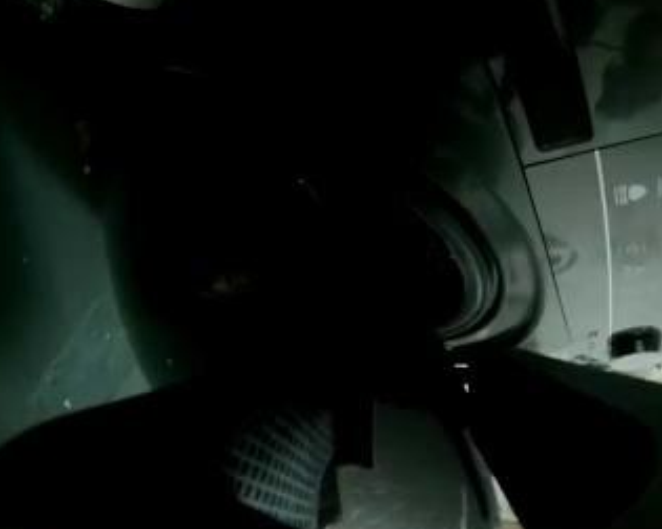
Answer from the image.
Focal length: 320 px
- What depth does the camera see pixel <610, 194> at?
- Roughly 0.134 m.
- What depth does the camera see pixel <587, 229> at?
- Roughly 0.160 m.
- What depth does the camera see pixel <646, 265> at?
- Roughly 0.158 m.
